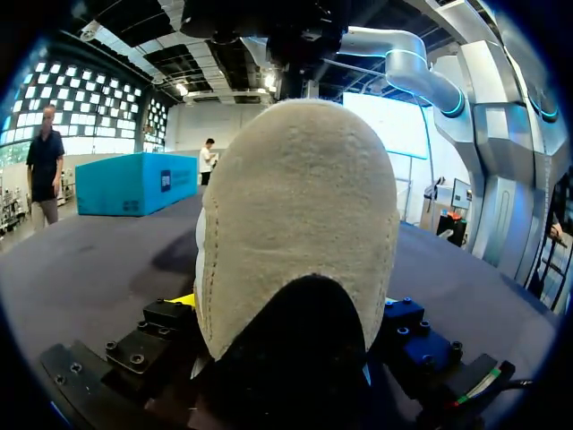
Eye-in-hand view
[request] Tell me the distance between the spot at [130, 287] and the spot at [196, 145]. [feet]
[reply] 22.6 ft.
[request] What's the depth of the spot at [130, 287] in this frame? [feet]
[reply] 0.4 ft.
[request] I need to know which of the spot at [138, 267] and the spot at [424, 232] is farther from the camera.
[reply] The spot at [424, 232].
[request] quick q: the spot at [196, 145] under 27 ft from the cam?
[reply] Yes.
[request] How much is the distance from the spot at [148, 123] to the spot at [233, 113]? [feet]
[reply] 10.3 ft.
[request] Which is the more distant of the spot at [432, 128] and the spot at [233, 113]?
[reply] The spot at [233, 113].
[request] What is the Euclidean distance between the spot at [424, 232] and the spot at [432, 128]? [feet]
[reply] 10.6 ft.
[request] From where this photo was taken, how far away is the spot at [148, 123]? [feet]
[reply] 15.2 ft.
